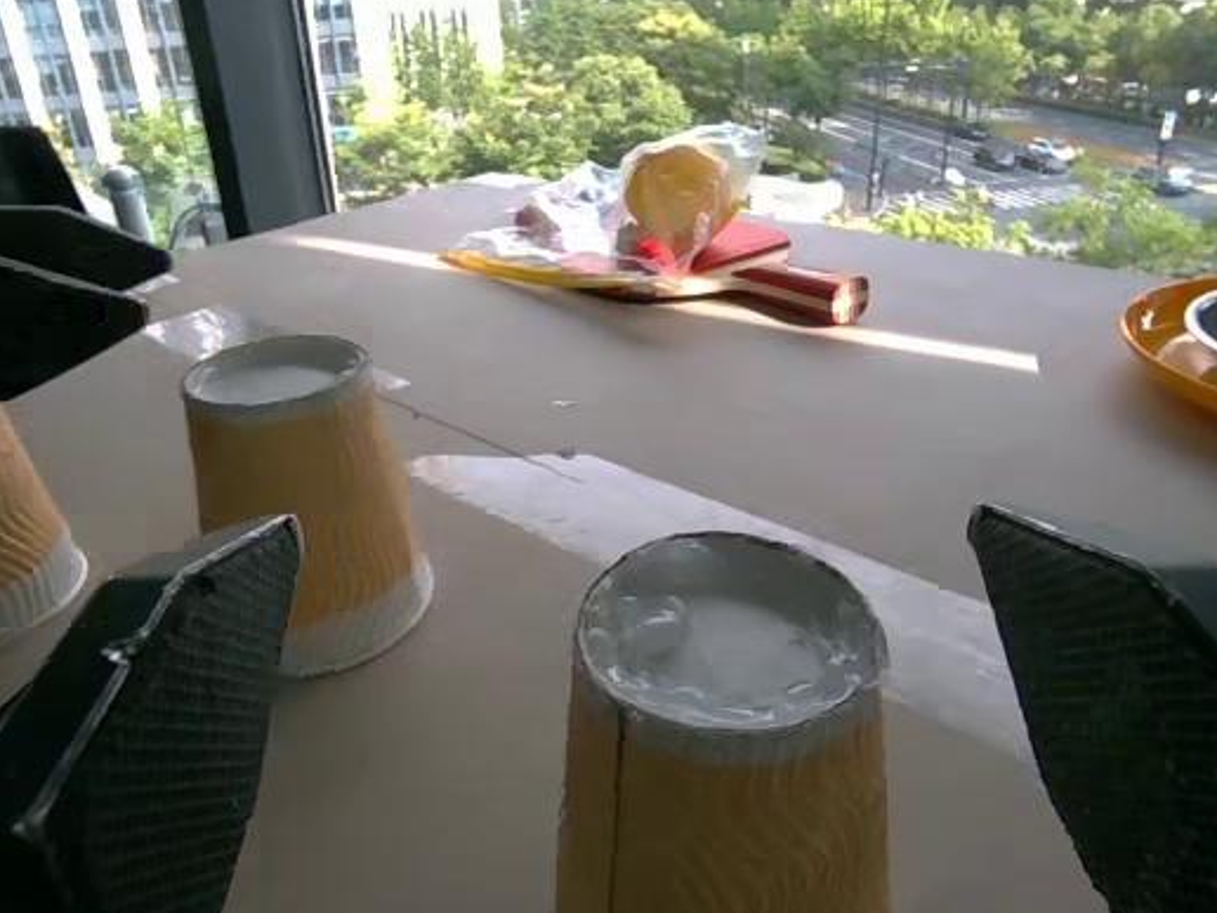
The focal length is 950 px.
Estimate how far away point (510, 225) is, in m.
0.72
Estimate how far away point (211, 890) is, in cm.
7.7
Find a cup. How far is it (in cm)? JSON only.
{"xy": [291, 437], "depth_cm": 26.0}
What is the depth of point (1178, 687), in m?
0.07
